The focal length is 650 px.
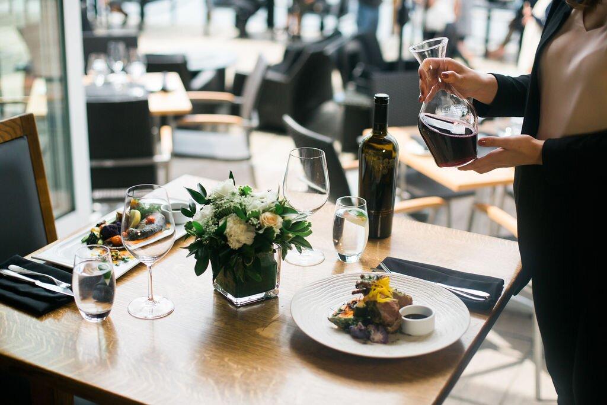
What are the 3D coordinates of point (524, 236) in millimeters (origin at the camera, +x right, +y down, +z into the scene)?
(503, 78, 1474)

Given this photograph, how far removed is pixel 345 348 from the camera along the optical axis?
1106 millimetres

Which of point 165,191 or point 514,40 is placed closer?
point 165,191

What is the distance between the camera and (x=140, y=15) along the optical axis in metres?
11.2

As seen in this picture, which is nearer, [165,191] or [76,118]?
[165,191]

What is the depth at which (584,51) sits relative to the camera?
134 cm

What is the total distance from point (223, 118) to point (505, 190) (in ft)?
5.53

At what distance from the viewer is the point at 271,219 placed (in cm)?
122

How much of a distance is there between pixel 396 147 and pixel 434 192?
1.72 metres

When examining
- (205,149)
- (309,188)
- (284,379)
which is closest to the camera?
(284,379)

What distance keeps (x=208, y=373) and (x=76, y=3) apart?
2.62m

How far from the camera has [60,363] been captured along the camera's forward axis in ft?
3.60

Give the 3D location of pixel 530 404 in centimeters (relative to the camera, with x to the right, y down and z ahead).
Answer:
(80, 72, 229)

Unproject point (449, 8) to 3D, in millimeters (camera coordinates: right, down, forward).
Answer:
(1481, -1973, 6586)

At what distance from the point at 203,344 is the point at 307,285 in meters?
0.27

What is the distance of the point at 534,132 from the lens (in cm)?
148

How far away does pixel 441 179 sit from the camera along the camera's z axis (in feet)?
8.49

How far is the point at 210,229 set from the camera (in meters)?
1.23

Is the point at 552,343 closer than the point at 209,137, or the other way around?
the point at 552,343

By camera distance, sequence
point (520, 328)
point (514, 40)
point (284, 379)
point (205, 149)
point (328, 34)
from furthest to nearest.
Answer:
point (514, 40) > point (328, 34) > point (205, 149) > point (520, 328) > point (284, 379)

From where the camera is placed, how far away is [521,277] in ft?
4.86

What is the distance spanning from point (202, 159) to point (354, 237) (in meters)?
2.39

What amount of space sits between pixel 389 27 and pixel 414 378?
10.3 meters
